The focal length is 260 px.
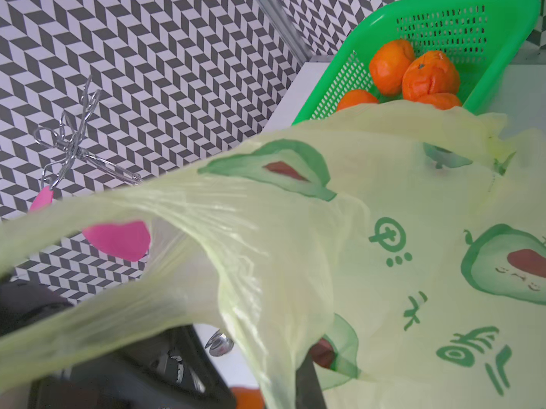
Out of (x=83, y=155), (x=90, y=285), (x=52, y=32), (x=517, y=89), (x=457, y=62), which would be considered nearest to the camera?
(x=517, y=89)

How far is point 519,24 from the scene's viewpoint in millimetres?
287

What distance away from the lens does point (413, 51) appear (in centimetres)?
42.4

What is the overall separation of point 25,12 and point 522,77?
0.783 m

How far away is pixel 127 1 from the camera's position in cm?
53.4

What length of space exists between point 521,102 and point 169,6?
25.21 inches

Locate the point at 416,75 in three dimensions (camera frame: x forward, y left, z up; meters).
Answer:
(0.368, -0.201, 0.167)

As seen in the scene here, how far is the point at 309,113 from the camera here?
47.6 cm

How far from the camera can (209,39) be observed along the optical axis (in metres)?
0.628

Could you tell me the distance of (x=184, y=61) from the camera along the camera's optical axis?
0.619m

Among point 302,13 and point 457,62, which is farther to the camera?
point 302,13

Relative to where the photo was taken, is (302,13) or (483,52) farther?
(302,13)

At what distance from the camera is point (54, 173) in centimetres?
57.7

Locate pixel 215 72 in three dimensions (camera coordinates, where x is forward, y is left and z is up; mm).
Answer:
(661, 139, 303)

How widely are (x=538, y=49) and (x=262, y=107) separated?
1.840 feet

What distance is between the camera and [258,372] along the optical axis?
73 millimetres

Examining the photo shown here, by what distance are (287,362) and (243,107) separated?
2.360 ft

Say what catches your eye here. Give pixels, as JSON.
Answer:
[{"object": "yellow-green bag", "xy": [449, 261]}]
